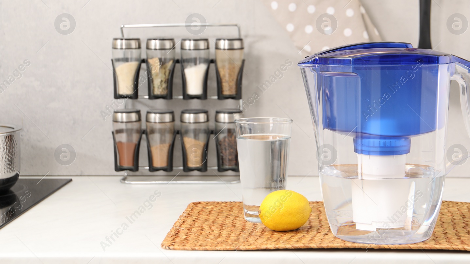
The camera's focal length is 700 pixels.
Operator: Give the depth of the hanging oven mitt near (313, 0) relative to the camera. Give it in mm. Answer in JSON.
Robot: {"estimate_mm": 1322}
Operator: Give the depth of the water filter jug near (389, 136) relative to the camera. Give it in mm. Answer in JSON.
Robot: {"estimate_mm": 905}
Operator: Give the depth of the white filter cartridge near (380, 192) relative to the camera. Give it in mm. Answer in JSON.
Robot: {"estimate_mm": 911}
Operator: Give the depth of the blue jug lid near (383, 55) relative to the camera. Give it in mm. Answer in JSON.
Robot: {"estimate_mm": 898}
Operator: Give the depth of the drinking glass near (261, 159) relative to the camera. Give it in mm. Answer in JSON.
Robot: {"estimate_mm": 1014}
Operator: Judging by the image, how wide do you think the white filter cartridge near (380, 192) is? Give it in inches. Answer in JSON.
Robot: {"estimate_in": 2.9}
